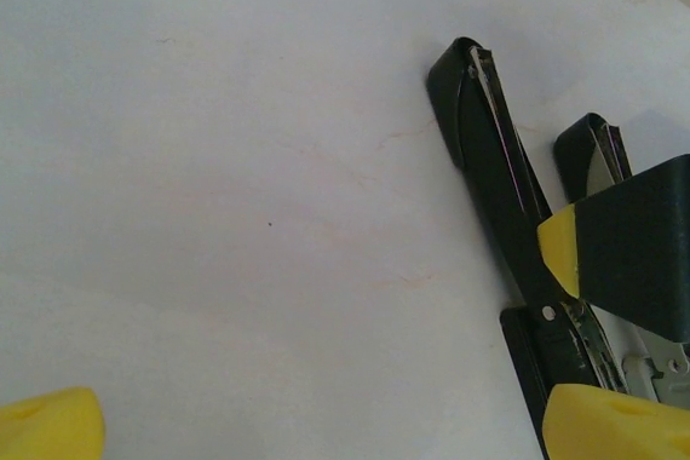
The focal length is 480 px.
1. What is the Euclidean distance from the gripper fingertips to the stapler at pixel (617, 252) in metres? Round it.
0.13 m
